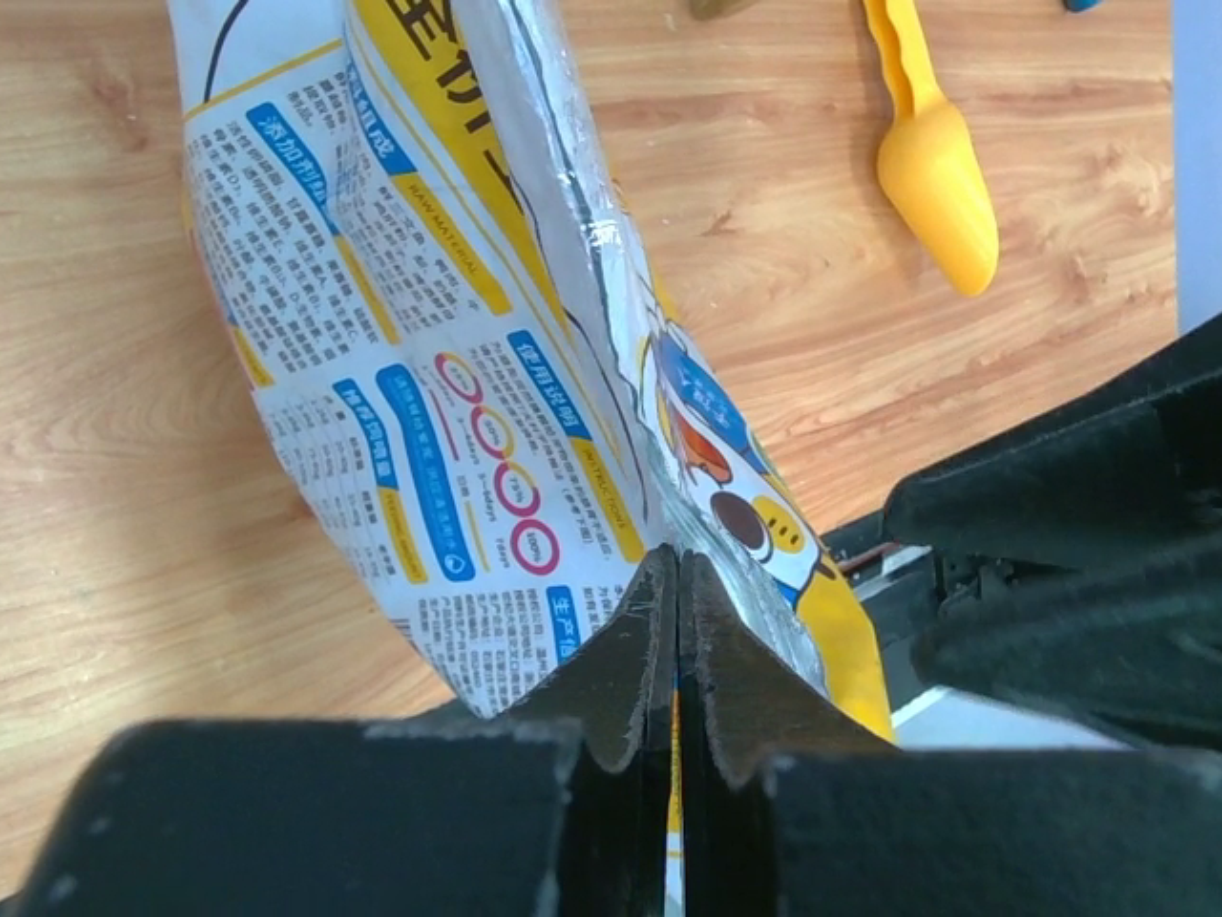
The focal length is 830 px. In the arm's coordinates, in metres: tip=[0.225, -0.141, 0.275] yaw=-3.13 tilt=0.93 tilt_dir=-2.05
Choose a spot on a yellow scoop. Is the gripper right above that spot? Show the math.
Yellow scoop: at (930, 180)
Where the gripper would land: (359, 449)
Gap right in the image ≈ 0.319 m
Gap up in the image ≈ 0.155 m
Image right, in the arm's axes = (cos(yaw), sin(yaw)) = (cos(-3.13), sin(-3.13)) = (-1.000, -0.012)
Image up, in the arm's axes = (-sin(yaw), cos(yaw)) = (0.012, -1.000)
Move = gap right × image right + gap up × image up = 0.319 × (-1.000, -0.012) + 0.155 × (0.012, -1.000) = (-0.317, -0.159) m
New position = tip + move = (0.225, -0.141) + (-0.317, -0.159) = (-0.092, -0.300) m
Distance to move = √((-0.317)² + (-0.159)²) = 0.355 m
Lined up (within 0.02 m)? 0.355 ≥ 0.02, so no
